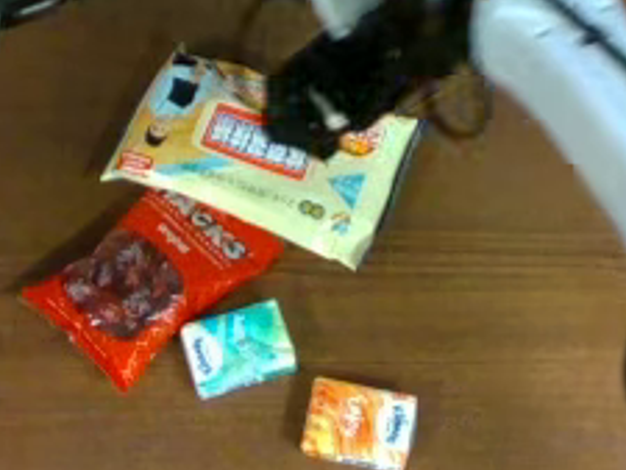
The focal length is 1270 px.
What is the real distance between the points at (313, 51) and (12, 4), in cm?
18.7
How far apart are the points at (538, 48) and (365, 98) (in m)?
0.209
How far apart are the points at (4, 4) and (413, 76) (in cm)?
24.9
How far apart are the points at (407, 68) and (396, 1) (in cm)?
4.2
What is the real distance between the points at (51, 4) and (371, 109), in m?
0.209
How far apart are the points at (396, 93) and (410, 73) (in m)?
0.035
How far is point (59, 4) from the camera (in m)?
0.735
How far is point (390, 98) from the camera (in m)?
0.813
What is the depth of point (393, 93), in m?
0.815
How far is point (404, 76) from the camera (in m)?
0.788
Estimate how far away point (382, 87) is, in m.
0.808
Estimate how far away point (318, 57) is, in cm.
79.2
